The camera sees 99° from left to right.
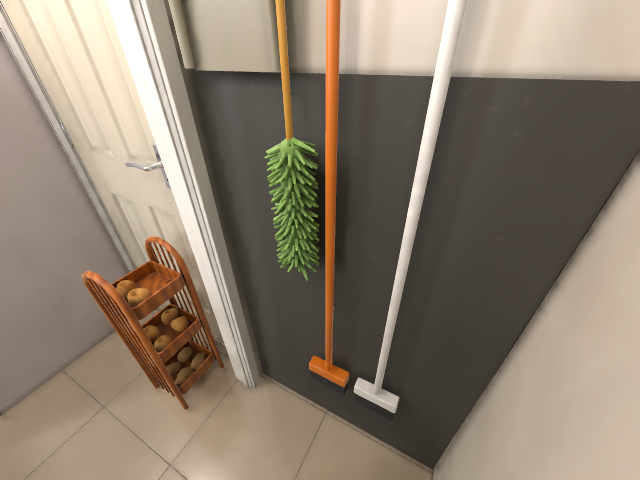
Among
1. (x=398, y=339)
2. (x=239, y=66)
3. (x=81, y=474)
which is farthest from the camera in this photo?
(x=81, y=474)

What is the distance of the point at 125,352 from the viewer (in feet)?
4.85

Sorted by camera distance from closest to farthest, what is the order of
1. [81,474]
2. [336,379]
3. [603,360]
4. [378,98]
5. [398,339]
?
[603,360] → [378,98] → [398,339] → [336,379] → [81,474]

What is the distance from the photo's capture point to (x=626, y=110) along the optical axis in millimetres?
348

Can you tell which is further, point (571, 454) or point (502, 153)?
point (502, 153)

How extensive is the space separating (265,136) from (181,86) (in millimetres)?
212

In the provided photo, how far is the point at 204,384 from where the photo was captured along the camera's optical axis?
52.45 inches

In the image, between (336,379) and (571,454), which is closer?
(571,454)

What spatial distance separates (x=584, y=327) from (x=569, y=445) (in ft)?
0.48

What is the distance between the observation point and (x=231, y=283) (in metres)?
0.95

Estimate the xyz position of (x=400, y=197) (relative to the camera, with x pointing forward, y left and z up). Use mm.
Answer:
(552, -162, 85)

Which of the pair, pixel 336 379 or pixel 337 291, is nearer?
pixel 337 291

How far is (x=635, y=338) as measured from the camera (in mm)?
281

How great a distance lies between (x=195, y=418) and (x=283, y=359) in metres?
0.48

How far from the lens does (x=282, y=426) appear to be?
1.18 m

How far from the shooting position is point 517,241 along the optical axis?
19.27 inches

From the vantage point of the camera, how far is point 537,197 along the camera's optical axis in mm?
441

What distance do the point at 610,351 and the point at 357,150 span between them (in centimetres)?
46.0

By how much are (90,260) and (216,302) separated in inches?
33.82

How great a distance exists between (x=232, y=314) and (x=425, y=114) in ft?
2.92

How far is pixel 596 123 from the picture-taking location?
367 mm

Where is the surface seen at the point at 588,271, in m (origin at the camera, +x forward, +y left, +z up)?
(0.403, -0.393, -0.046)

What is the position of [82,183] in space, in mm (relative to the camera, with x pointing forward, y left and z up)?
(1263, 1090, 259)
